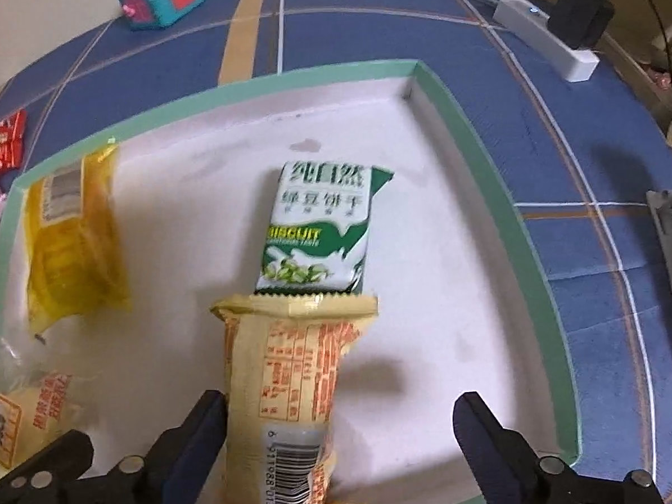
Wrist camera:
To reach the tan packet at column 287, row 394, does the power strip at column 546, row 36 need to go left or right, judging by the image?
left
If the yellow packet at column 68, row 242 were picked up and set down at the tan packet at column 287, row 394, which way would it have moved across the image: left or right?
right
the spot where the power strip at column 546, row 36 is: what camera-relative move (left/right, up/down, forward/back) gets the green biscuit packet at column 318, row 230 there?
right by 8.0in, up by 8.7in, forward by 2.9in
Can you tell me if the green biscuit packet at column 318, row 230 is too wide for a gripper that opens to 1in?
yes
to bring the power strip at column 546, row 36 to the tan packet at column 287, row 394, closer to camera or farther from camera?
closer
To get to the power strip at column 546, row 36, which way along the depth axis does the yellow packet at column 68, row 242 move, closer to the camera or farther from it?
farther
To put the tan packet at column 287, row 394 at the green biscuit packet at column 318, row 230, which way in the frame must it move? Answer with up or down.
up
